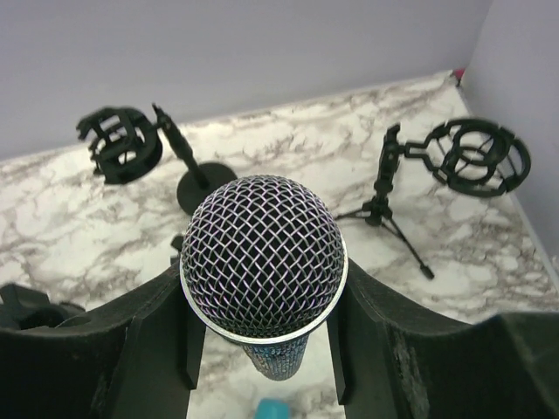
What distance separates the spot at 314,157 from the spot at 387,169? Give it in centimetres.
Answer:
Close to 23.1 centimetres.
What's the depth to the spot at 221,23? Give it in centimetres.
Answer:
Maybe 52.0 centimetres.
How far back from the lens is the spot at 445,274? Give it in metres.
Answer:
Estimated at 0.484 metres.
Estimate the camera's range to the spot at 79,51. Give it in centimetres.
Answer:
53.0 centimetres from the camera.
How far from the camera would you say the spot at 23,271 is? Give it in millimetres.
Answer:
About 582 millimetres.
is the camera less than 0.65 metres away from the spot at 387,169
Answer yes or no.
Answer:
Yes
